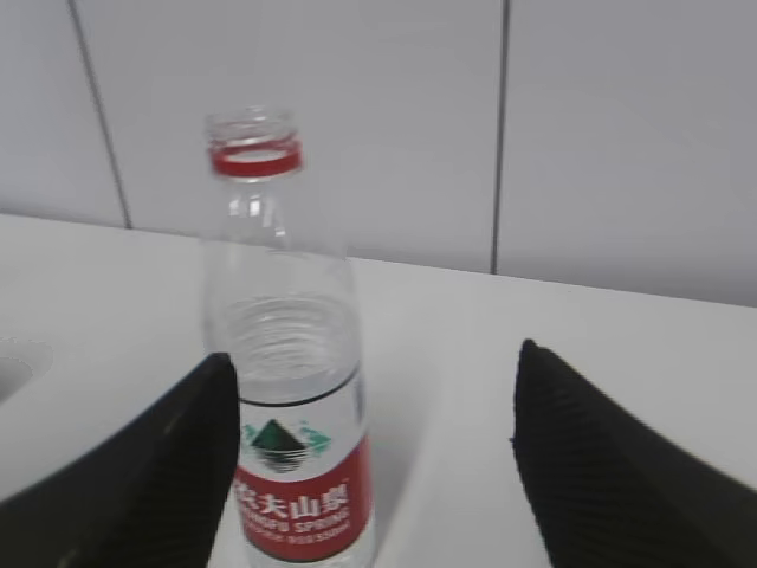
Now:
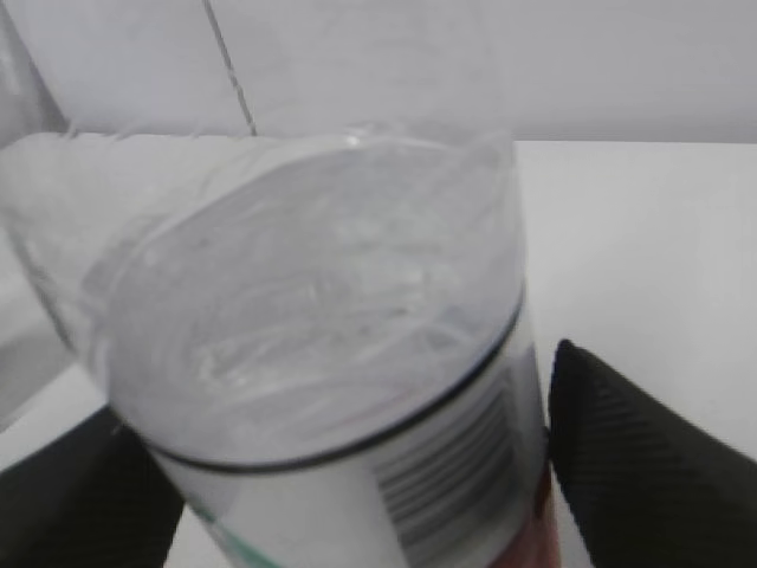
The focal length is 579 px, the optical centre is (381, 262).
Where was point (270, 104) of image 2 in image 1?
[152, 207]
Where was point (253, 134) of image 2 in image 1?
[131, 227]
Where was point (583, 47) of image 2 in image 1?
[388, 206]
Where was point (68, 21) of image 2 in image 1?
out of view
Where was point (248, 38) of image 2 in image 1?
[144, 158]
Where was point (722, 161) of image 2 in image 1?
[462, 283]
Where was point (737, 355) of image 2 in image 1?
[457, 389]
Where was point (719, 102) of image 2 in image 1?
[463, 248]
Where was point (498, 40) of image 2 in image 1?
[336, 193]
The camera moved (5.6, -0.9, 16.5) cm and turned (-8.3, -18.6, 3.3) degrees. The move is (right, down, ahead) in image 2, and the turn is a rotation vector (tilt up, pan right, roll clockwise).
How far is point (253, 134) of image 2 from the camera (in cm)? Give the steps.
Match in image 1: (131, 227)
Lens distortion: small
Corrected for the turn = (131, 227) rotated by (8.3, 18.6, -3.3) degrees = (327, 156)
Shift in x = 327 − 253 = 74 px
Pixels from centre = 327 − 381 = -54 px
Depth = (focal length × move right − pixels from centre × move ahead) ÷ shift = (579 × 5.6 − (-54) × 16.5) ÷ 74 = (3242.4 − (-891)) ÷ 74 = 4133.4 ÷ 74 = 55.9 cm
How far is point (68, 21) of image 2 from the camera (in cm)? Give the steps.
Match in image 1: out of view, so can't triangulate
Depth by eye ≈ 60.2 cm
